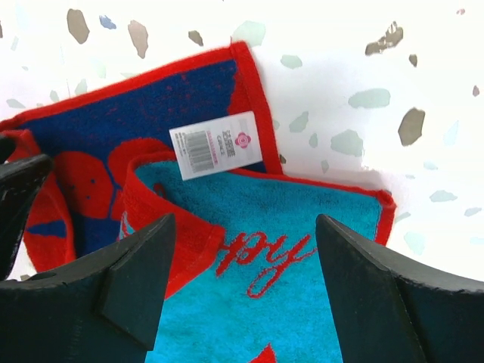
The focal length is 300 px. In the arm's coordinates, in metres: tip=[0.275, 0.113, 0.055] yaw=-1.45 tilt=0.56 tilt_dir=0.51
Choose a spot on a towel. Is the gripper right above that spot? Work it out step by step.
Towel: at (255, 306)
Where the gripper would land: (261, 191)
Error right in the image ≈ -0.002 m
Error up in the image ≈ -0.087 m
Image right, in the arm's axes = (cos(yaw), sin(yaw)) = (cos(-1.45), sin(-1.45)) = (0.121, -0.993)
Image up, in the arm's axes = (-sin(yaw), cos(yaw)) = (0.993, 0.121)
Move = error right × image right + error up × image up = -0.002 × (0.121, -0.993) + (-0.087) × (0.993, 0.121) = (-0.087, -0.009) m
Target = tip + move = (0.275, 0.113) + (-0.087, -0.009) = (0.188, 0.104) m
Distance to move = √((-0.087)² + (-0.009)²) = 0.087 m
Lined up (within 0.02 m)? 0.087 ≥ 0.02, so no
